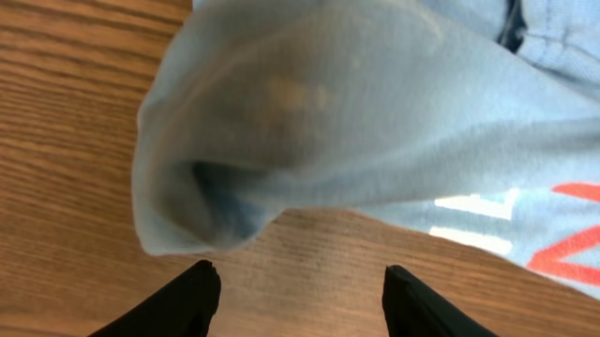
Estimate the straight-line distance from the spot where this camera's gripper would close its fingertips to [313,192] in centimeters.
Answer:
3.9

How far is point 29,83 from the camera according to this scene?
0.397ft

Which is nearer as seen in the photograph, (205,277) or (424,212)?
(205,277)

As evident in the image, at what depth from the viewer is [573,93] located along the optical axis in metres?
0.11

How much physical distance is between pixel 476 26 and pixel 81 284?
0.21 meters

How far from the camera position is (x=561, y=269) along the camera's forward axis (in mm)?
134

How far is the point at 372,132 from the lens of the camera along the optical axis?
0.11 m

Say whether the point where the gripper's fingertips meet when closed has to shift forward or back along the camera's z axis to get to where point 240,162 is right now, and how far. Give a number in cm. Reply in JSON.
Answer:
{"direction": "forward", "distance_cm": 2.3}

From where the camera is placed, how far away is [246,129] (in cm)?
11.4

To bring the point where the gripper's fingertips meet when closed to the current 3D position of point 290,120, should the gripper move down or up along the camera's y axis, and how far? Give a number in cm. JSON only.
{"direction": "up", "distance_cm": 5.2}

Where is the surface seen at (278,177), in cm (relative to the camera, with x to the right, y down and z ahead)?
(-0.9, 0.3, 12.2)

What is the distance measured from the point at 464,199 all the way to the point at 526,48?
6.0 cm

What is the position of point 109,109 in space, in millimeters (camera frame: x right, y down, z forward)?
(-78, -25, 123)

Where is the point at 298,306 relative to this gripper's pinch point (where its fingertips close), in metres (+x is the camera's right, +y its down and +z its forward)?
(0.000, 0.036, 0.058)

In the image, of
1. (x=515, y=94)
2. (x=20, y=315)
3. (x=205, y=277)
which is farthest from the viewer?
(x=20, y=315)

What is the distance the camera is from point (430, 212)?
0.421ft

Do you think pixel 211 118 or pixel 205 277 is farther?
pixel 211 118

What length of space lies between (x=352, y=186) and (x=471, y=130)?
0.163 ft

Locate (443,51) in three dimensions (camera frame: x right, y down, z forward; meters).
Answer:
(0.050, -0.042, 0.106)

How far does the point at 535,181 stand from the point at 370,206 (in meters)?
0.06

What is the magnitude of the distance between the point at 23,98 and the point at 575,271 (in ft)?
0.81

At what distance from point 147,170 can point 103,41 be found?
5.2 cm

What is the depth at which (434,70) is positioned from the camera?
0.11m

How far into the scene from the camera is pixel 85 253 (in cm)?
14.8

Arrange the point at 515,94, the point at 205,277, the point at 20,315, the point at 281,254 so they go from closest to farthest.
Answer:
the point at 205,277
the point at 515,94
the point at 281,254
the point at 20,315

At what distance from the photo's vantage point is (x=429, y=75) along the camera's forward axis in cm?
10.8

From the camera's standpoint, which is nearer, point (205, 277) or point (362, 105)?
point (205, 277)
